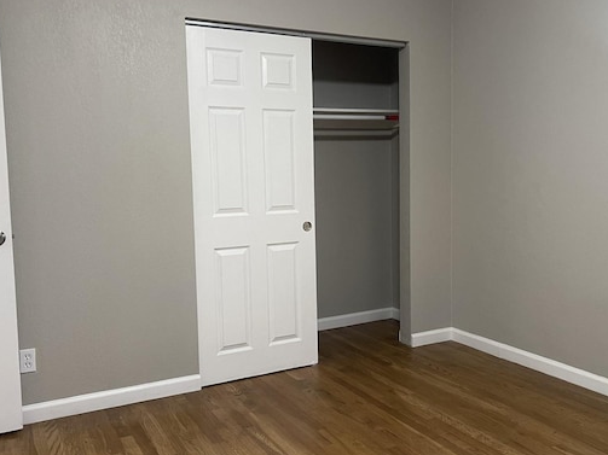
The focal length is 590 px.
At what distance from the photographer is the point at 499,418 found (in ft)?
9.66

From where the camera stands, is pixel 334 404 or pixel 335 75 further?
pixel 335 75

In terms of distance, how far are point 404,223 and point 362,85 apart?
50.0 inches

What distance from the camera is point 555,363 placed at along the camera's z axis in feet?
11.5

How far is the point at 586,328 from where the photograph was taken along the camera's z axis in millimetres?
3315

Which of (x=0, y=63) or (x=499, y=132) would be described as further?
(x=499, y=132)

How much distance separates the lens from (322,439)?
2.76 m

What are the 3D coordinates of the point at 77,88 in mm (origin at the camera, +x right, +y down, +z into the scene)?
(-1158, -712, 3027)

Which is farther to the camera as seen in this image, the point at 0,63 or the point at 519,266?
the point at 519,266

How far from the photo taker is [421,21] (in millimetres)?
4011

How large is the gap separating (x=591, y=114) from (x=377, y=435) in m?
2.05

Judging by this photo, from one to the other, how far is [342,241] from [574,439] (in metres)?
2.36

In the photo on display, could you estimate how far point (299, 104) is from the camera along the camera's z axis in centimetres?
367

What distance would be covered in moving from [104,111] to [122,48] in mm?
348

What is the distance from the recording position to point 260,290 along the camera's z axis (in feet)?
11.9

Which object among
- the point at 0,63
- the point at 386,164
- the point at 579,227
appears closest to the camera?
the point at 0,63

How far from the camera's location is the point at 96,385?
3150 mm

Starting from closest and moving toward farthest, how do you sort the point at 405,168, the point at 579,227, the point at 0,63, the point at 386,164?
the point at 0,63 → the point at 579,227 → the point at 405,168 → the point at 386,164

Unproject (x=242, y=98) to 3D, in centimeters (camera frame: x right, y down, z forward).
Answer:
(-36, -76, 347)

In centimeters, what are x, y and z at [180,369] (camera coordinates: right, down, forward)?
(-70, 81, 338)

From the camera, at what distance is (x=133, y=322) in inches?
127

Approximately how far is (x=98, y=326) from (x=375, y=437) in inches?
60.6

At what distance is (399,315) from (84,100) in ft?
9.07
